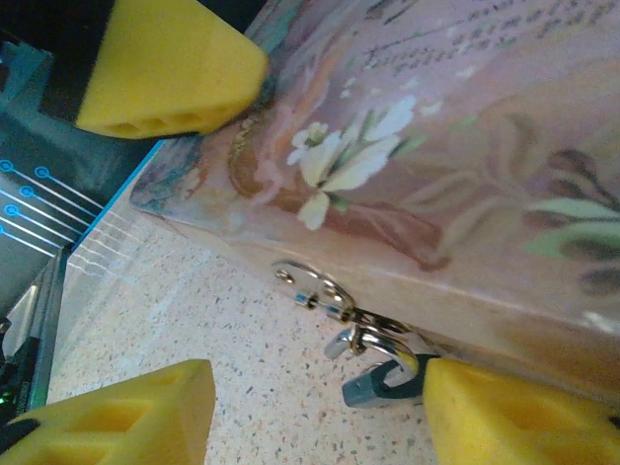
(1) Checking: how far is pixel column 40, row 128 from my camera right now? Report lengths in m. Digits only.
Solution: 0.549
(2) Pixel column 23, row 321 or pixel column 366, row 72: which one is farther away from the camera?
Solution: pixel column 23, row 321
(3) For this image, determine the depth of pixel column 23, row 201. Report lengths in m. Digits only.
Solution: 0.573
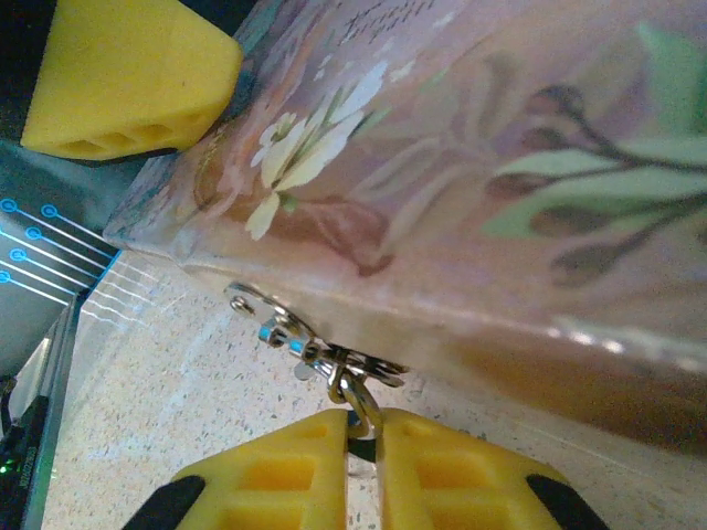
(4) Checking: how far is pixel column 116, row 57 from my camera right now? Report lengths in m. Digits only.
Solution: 0.108
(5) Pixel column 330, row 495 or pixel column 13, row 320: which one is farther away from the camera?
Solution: pixel column 13, row 320
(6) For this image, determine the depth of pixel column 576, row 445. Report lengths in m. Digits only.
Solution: 0.097
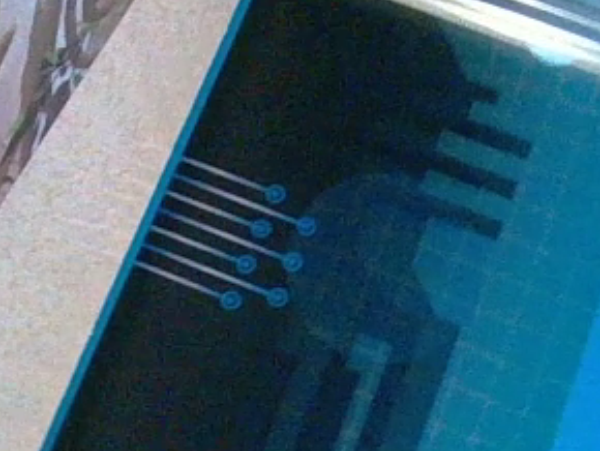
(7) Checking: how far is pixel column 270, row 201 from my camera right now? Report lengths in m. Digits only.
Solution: 0.768
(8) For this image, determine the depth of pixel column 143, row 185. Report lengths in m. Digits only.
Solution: 0.654
